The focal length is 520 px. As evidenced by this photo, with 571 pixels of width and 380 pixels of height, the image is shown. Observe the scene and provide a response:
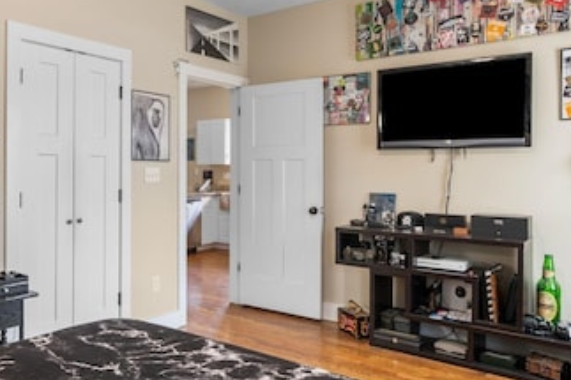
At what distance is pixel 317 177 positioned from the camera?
4583 millimetres

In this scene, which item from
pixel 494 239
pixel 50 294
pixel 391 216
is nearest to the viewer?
pixel 50 294

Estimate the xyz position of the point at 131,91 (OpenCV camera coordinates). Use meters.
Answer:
(-1.16, -0.75, 3.73)

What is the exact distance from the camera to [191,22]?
4.32m

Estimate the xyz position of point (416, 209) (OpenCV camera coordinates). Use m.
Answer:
(0.96, 0.14, 4.34)

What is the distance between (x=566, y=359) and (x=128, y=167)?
3.07 m

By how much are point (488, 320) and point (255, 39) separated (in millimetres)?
3056

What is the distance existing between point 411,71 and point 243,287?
240cm

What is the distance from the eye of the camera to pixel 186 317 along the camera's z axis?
441 cm

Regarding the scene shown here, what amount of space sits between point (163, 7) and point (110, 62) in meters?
0.77

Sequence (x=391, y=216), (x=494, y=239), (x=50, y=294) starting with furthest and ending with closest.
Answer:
1. (x=391, y=216)
2. (x=494, y=239)
3. (x=50, y=294)

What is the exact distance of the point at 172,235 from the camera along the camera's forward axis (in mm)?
4181

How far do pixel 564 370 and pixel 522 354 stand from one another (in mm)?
289

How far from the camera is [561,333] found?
3.59 m

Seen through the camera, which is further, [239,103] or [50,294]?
[239,103]

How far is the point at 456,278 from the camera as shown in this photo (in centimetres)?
379

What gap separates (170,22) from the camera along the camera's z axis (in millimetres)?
4082

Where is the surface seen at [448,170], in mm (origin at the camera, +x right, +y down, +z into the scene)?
(1162, -155, 4221)

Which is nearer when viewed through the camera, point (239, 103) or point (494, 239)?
point (494, 239)

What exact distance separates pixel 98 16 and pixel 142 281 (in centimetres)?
201

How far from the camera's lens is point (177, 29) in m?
4.16

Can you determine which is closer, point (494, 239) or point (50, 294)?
point (50, 294)

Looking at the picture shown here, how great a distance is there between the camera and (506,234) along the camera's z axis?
3728mm
